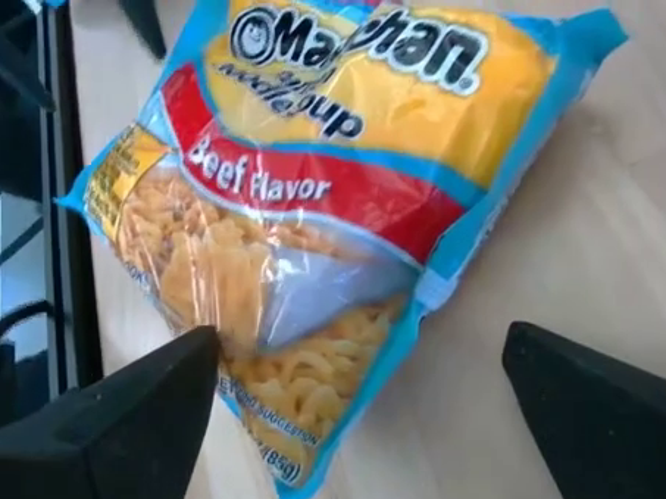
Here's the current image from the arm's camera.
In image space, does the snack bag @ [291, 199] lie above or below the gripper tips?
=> In the image, the snack bag @ [291, 199] is above the gripper tips.
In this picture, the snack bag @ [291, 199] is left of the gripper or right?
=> Going by the photo, left.
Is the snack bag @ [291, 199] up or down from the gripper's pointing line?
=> It's up in the gripper's frame.
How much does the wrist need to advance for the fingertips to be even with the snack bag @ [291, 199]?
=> Something like 0.9 cm.
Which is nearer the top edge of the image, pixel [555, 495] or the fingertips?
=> The fingertips are nearer the top of the image than pixel [555, 495].
